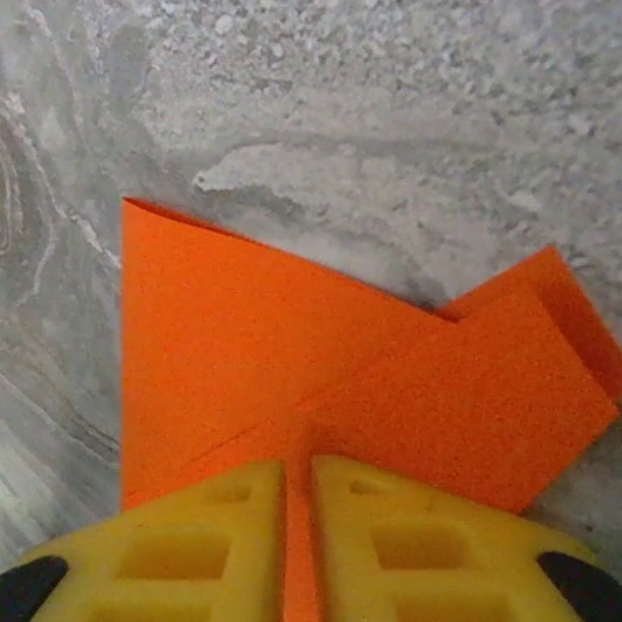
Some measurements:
Input: What's the distance from the claw tips to the paper seen at (263, 342), in centimeters?
Output: around 2.2 centimeters
